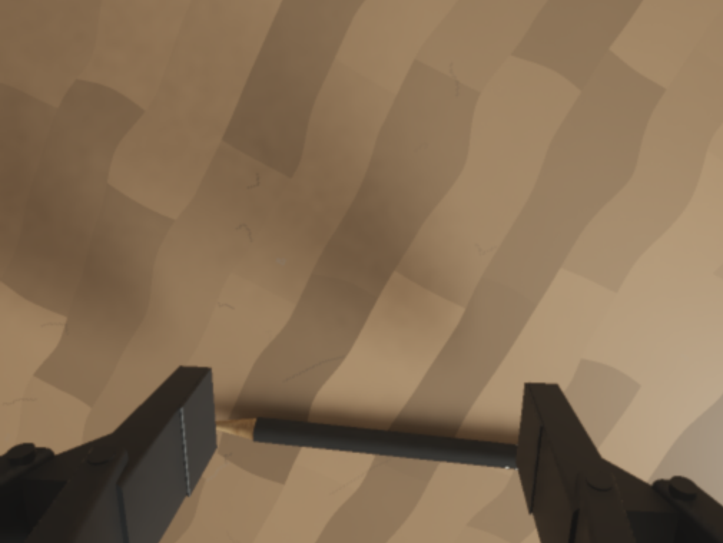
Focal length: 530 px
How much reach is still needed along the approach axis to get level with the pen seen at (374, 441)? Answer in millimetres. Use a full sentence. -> Along the tool axis, the pen seen at (374, 441) sits beyond the tool tip by 16 mm.
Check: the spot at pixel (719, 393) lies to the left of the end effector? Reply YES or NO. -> NO.
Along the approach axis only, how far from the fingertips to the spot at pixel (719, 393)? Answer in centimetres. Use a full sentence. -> The forward distance from the fingertips along the gripper's pointing direction to the spot at pixel (719, 393) is 2.4 cm.
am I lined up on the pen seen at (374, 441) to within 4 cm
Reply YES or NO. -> YES.
